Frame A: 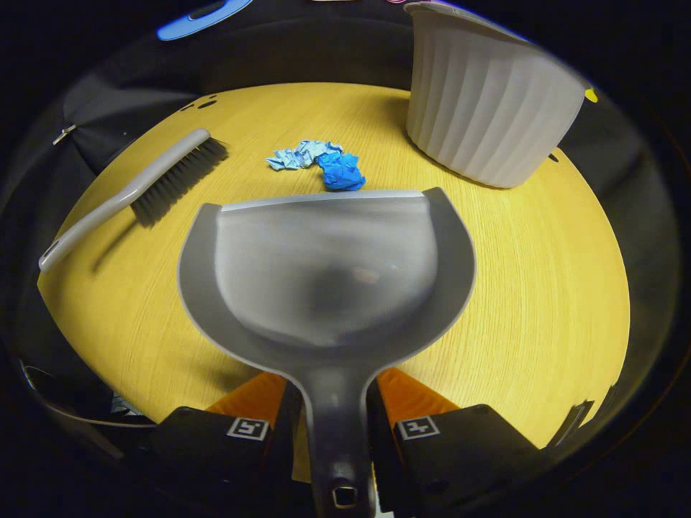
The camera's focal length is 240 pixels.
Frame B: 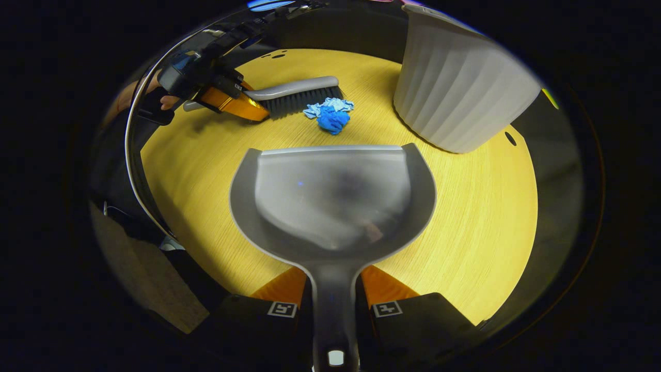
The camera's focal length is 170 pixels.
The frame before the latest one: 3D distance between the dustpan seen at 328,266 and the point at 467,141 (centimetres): 19.6
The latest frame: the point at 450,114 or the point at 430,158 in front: point at 450,114
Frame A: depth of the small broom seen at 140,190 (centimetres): 14.8
